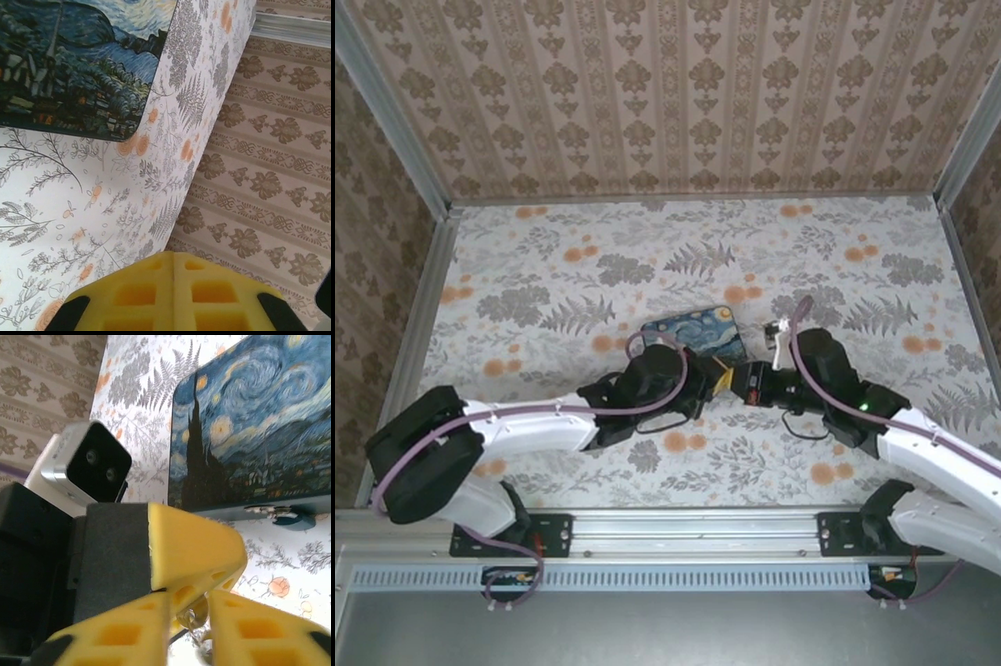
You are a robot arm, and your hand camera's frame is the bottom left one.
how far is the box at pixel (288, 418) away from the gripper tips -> approximately 12.7 cm
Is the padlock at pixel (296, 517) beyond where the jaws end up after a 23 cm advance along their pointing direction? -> no
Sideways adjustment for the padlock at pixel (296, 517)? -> right 8.1 cm
